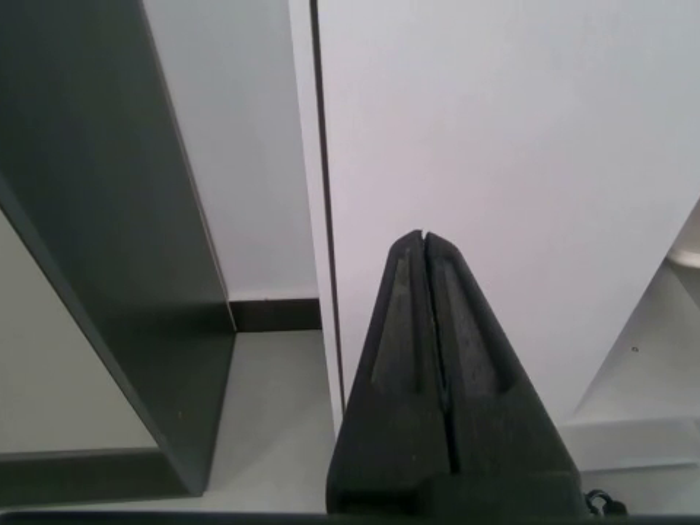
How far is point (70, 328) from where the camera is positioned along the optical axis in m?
0.334

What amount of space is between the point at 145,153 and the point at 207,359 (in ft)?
0.836

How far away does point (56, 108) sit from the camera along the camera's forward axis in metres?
0.304

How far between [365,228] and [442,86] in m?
0.088

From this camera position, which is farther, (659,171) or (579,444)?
(579,444)

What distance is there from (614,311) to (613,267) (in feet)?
0.154

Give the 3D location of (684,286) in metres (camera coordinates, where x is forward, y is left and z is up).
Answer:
(0.567, -0.411, -0.030)

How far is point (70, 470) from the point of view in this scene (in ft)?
1.596

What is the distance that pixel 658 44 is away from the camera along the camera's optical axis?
0.205 metres

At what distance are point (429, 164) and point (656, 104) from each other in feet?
0.371

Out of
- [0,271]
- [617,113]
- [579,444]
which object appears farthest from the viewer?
[579,444]

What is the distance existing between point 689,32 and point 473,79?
96 millimetres

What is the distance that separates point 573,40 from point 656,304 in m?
0.464

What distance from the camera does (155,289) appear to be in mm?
436

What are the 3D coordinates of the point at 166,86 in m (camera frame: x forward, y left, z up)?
(0.473, 0.174, 0.167)

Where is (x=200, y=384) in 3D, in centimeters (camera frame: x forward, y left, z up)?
(54.7, 16.6, -13.5)

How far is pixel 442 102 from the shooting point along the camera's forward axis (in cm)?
22.2

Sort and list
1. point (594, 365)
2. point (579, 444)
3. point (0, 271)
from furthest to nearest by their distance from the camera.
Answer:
point (579, 444) → point (594, 365) → point (0, 271)

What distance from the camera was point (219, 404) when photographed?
2.013 ft

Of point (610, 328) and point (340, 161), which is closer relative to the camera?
point (340, 161)

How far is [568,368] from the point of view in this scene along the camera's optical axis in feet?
1.255

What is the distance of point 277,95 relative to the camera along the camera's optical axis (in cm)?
47.7

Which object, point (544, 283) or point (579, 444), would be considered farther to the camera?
point (579, 444)
